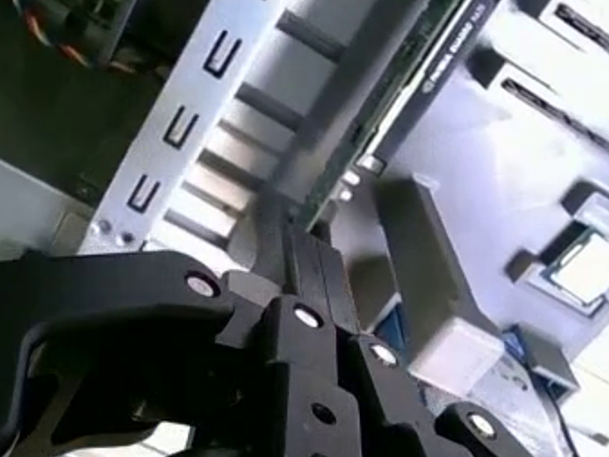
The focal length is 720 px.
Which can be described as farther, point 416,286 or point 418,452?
point 416,286

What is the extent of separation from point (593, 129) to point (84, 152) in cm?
25.2

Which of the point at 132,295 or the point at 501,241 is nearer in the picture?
the point at 132,295

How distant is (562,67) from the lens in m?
0.351

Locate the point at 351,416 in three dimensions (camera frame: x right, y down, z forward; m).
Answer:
(0.006, 0.025, 0.092)

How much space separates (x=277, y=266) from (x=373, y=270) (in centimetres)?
24.8

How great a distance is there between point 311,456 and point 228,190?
30.8 cm

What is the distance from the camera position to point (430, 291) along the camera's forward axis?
28.8 cm

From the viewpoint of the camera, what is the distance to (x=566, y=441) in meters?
0.360

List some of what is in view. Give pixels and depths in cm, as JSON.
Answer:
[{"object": "upright green circuit card", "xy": [418, 58], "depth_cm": 27.6}]

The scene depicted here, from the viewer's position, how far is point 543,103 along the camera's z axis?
34.2cm

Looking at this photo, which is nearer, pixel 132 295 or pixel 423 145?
pixel 132 295

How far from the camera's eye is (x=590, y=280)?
1.290 feet

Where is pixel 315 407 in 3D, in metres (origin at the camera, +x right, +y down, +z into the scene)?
(0.001, 0.023, 0.091)

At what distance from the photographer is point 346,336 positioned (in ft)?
0.431

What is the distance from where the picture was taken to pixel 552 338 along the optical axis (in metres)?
0.423

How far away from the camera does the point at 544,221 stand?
388 mm

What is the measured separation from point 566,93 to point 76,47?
0.755ft
